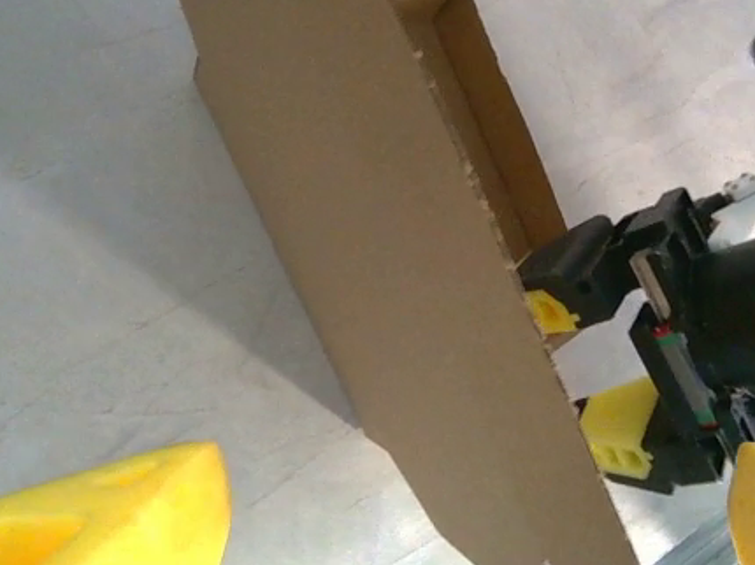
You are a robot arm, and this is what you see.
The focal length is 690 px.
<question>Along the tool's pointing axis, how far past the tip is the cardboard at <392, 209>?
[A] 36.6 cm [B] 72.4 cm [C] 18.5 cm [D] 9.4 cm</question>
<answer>[D]</answer>
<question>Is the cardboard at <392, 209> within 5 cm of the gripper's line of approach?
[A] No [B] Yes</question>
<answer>[B]</answer>
